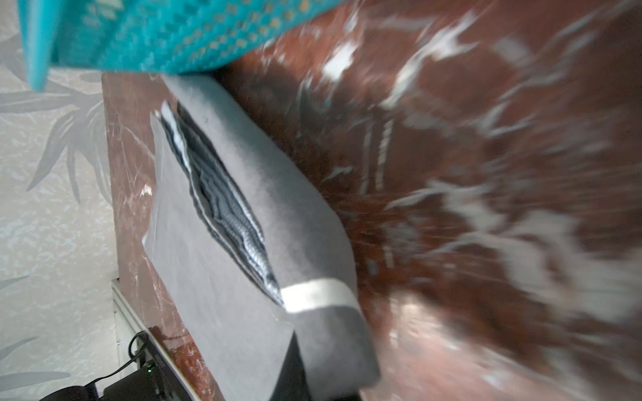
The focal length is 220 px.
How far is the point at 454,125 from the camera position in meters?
0.097

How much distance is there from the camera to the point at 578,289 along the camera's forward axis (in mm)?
79

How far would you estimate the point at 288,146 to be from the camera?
155mm

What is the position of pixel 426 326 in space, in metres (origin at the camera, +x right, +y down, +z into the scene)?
(0.055, 0.057, 0.111)

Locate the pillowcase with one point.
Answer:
(225,312)

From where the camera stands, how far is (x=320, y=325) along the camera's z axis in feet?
0.256

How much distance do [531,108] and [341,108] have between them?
0.266ft

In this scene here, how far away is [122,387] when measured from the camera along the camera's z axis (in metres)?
0.322

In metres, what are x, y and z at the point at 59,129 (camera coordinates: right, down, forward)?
(-0.520, -0.137, 0.458)

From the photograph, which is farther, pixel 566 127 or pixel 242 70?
pixel 242 70

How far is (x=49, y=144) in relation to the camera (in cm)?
45.1

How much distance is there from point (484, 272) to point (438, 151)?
0.052 metres

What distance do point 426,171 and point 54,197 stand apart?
27.41 inches

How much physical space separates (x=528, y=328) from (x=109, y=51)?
237 mm

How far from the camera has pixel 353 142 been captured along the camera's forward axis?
12.6 cm

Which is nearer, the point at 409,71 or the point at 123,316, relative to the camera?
the point at 409,71

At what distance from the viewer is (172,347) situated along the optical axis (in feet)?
1.108

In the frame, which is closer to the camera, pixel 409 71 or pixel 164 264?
pixel 409 71
